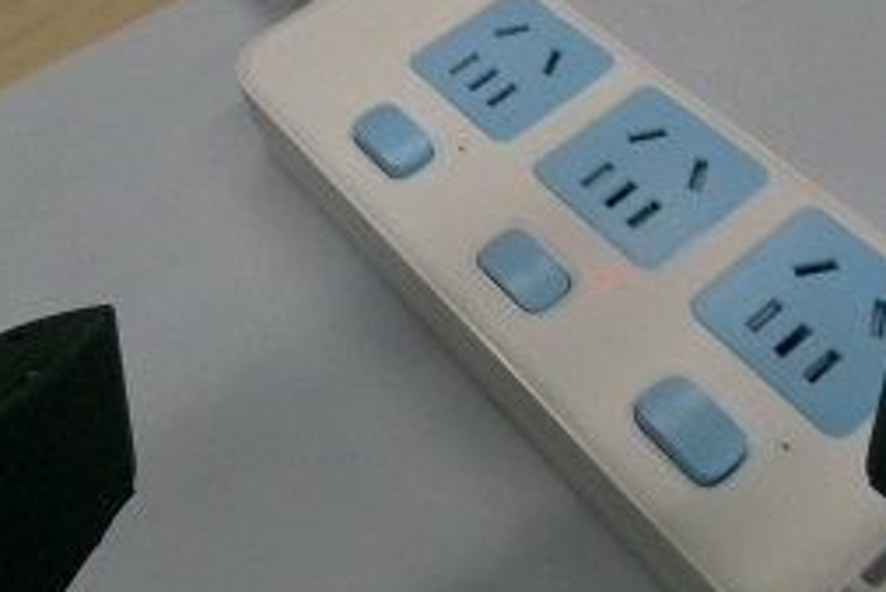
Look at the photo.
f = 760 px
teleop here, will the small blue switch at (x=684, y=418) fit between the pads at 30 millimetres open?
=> yep
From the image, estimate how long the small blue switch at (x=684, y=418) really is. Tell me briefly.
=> It's 18 millimetres long.
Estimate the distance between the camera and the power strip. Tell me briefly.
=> 138 millimetres, roughly.
